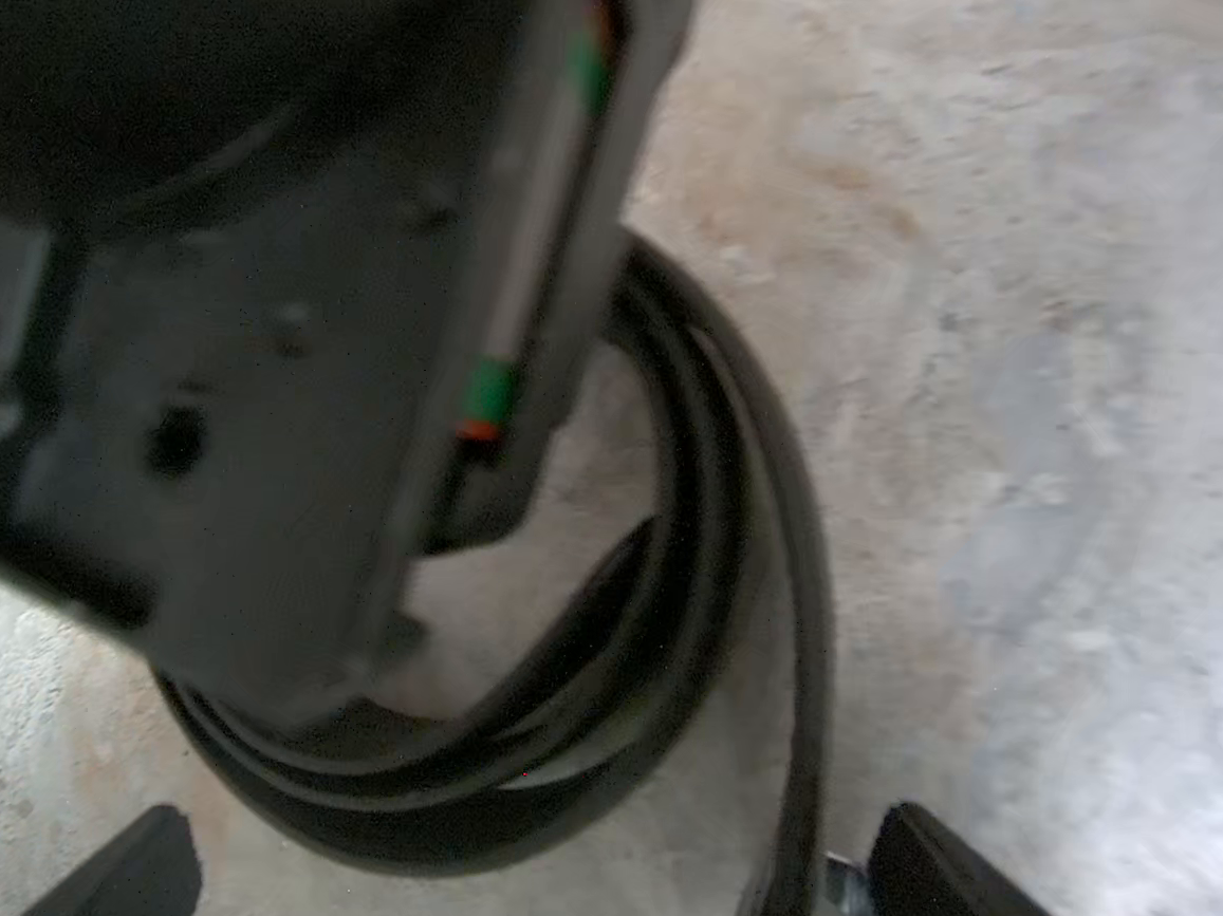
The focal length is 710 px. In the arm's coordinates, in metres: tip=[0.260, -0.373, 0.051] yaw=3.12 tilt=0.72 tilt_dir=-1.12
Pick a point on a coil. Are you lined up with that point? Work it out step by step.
Coil: at (519, 781)
Going straight down, the gripper lands at: (607, 758)
Gap right in the image ≈ -0.017 m
Gap up in the image ≈ -0.004 m
Image right, in the arm's axes = (cos(yaw), sin(yaw)) = (cos(3.12), sin(3.12)) = (-1.000, 0.022)
Image up, in the arm's axes = (-sin(yaw), cos(yaw)) = (-0.022, -1.000)
Move = gap right × image right + gap up × image up = -0.017 × (-1.000, 0.022) + (-0.004) × (-0.022, -1.000) = (0.017, 0.004) m
New position = tip + move = (0.260, -0.373) + (0.017, 0.004) = (0.277, -0.369) m
Length of the move = √(0.017² + 0.004²) = 0.017 m
Lined up (within 0.02 m)? 0.017 < 0.02, so yes
